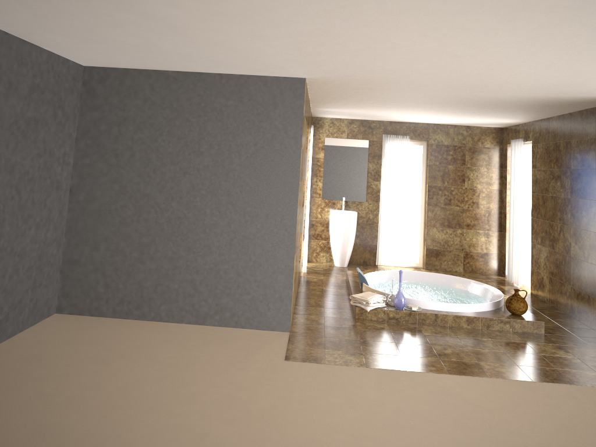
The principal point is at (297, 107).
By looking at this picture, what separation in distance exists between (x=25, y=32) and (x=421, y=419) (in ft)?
13.2

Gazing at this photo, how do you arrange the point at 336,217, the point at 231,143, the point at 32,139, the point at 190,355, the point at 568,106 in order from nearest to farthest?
the point at 190,355 < the point at 32,139 < the point at 231,143 < the point at 568,106 < the point at 336,217

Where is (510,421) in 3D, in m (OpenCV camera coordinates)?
(1.42, 2.09, 3.35)

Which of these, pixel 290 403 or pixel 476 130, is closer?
pixel 290 403

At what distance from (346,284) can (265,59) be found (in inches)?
159

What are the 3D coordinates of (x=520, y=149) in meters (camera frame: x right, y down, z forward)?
(3.47, 0.65, 7.87)

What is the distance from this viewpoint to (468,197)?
8.65 meters

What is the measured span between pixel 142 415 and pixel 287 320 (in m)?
1.96

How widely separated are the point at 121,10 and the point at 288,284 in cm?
308

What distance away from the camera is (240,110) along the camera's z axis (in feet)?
16.9

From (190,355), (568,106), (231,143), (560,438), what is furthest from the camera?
(568,106)

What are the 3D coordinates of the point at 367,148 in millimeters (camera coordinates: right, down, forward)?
(1220, 718, 8825)

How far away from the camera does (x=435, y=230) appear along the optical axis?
8611 mm

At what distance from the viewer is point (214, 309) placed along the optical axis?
491 centimetres

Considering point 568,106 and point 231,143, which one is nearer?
point 231,143

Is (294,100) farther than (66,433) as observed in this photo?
Yes

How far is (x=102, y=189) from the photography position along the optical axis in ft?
16.8

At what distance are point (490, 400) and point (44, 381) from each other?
10.4 feet

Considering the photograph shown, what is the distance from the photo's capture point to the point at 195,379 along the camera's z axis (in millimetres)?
3688

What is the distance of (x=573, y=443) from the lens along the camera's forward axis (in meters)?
3.11

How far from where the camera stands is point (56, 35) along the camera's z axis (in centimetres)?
399

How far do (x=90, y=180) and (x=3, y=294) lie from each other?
4.29 feet

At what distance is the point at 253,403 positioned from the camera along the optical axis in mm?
3367
